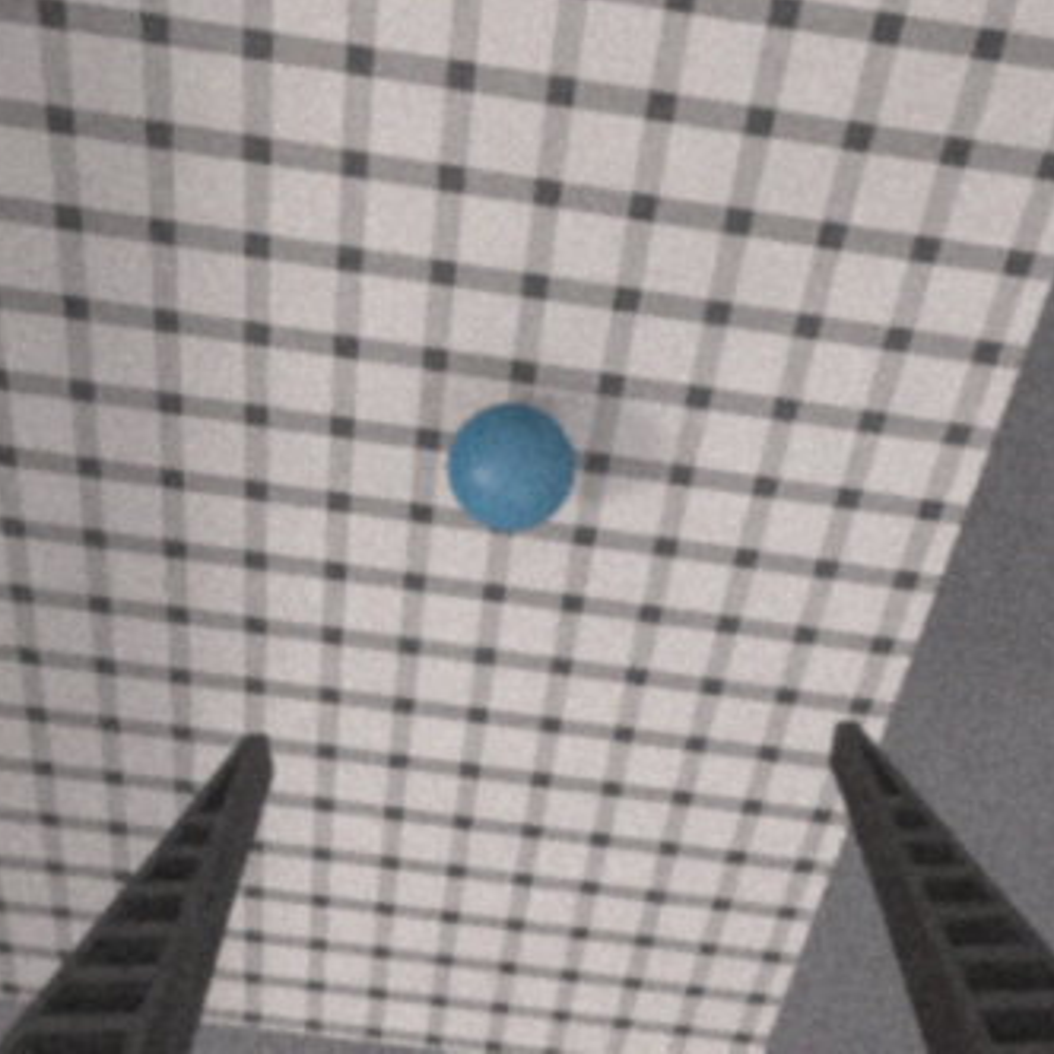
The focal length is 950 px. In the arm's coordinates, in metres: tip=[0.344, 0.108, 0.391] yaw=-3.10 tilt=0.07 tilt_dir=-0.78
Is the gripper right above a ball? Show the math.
Ball: pixel (509, 468)
Going straight down, the gripper lands at: (578, 242)
Error right in the picture ≈ -0.033 m
Error up in the picture ≈ -0.092 m
Picture right, in the arm's axes = (cos(yaw), sin(yaw)) = (cos(-3.10), sin(-3.10)) = (-0.999, -0.042)
Picture up, in the arm's axes = (-sin(yaw), cos(yaw)) = (0.042, -0.999)
Move = error right × picture right + error up × picture up = -0.033 × (-0.999, -0.042) + (-0.092) × (0.042, -0.999) = (0.029, 0.093) m
New position = tip + move = (0.344, 0.108) + (0.029, 0.093) = (0.373, 0.201) m
Distance to move = √(0.029² + 0.093²) = 0.097 m
Lined up (within 0.02 m)? 0.097 ≥ 0.02, so no
